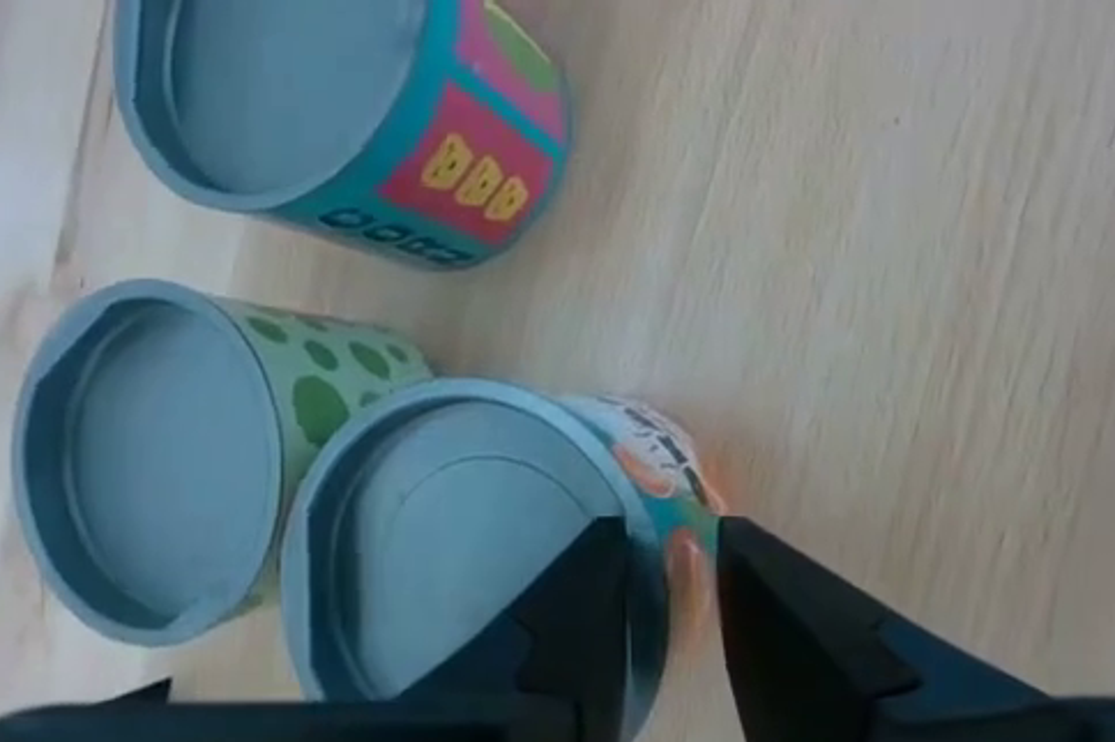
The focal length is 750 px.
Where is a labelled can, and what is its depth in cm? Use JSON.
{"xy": [355, 118], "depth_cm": 12.0}
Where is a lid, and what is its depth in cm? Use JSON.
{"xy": [146, 450], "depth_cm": 13.6}
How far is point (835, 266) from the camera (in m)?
0.15
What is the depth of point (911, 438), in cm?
14.3
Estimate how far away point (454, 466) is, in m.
0.11
